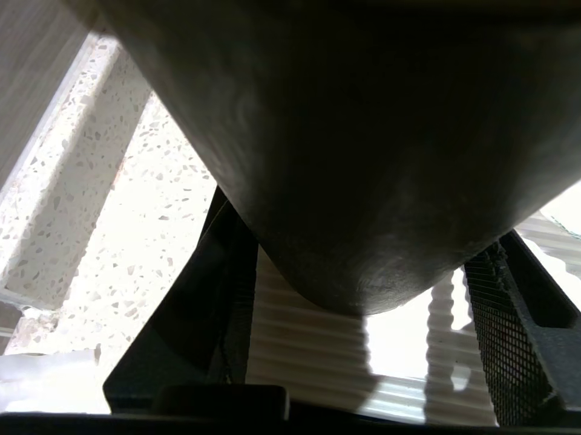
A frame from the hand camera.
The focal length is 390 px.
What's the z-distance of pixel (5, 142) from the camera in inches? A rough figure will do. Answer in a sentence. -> Measured from the camera, pixel (5, 142) is 7 in away.
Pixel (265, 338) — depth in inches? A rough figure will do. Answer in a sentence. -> Pixel (265, 338) has a depth from the camera of 5 in.
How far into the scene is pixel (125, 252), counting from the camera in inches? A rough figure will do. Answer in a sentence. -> Along the camera's viewing axis, pixel (125, 252) is 8 in out.
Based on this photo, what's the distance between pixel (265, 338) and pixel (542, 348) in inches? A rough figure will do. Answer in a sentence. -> Taking depth into account, pixel (265, 338) and pixel (542, 348) are 3 in apart.
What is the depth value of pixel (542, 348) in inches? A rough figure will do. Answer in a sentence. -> The z-distance from the camera to pixel (542, 348) is 3 in.
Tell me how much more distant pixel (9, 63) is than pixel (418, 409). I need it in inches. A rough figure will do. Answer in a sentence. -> The extra depth of pixel (9, 63) over pixel (418, 409) is 3 in.
